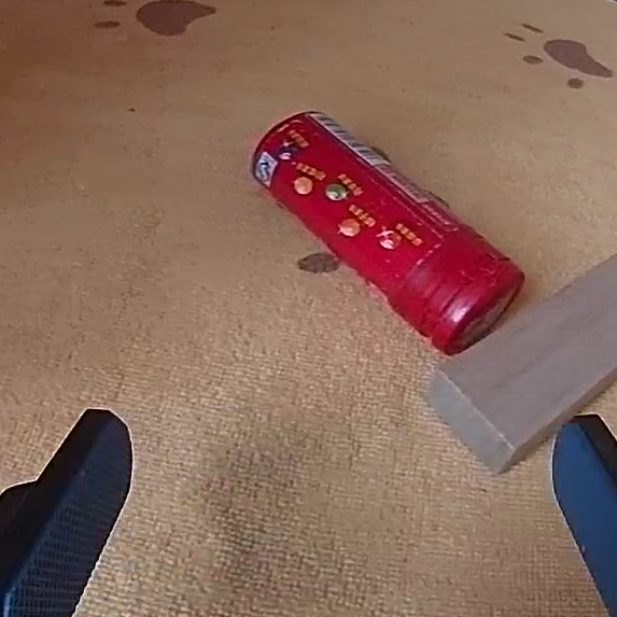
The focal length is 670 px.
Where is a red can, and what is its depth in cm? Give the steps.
Location: (387, 228)
Endpoints: (350, 268), (418, 186)
Apparent span = √((418 − 350)² + (268 − 186)²) = 107 px
Actual span ≈ 3.1 cm
Depth = focal length × actual span / apparent span = 670 × 3.1 / 107 = 19.4 cm
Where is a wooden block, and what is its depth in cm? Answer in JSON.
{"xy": [559, 360], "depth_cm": 17.2}
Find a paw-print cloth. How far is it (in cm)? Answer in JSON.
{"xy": [123, 180], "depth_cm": 21.8}
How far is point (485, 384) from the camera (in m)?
0.162
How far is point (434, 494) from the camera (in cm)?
15.3
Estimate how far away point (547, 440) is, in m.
0.168
